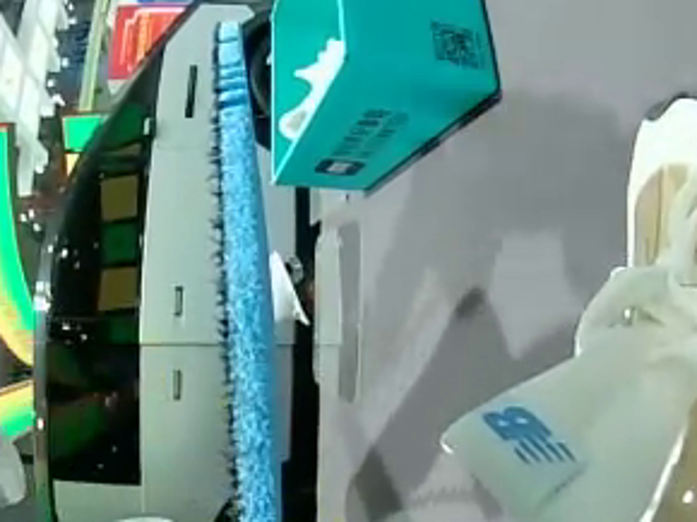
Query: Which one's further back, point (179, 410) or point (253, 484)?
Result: point (179, 410)
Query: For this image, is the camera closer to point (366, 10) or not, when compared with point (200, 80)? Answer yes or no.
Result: yes
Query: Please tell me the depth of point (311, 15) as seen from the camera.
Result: 745 mm
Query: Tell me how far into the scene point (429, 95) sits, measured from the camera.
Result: 434 mm
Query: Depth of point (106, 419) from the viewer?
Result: 2384 mm
